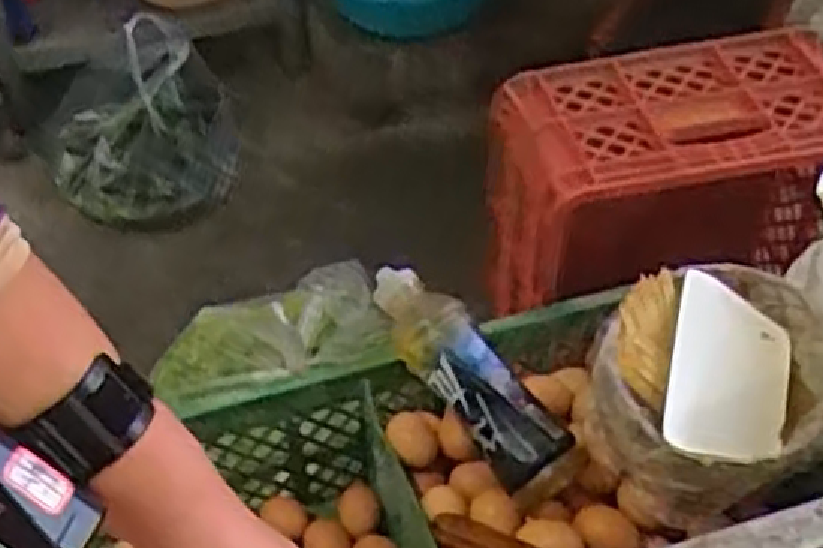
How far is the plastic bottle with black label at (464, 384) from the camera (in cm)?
88.1
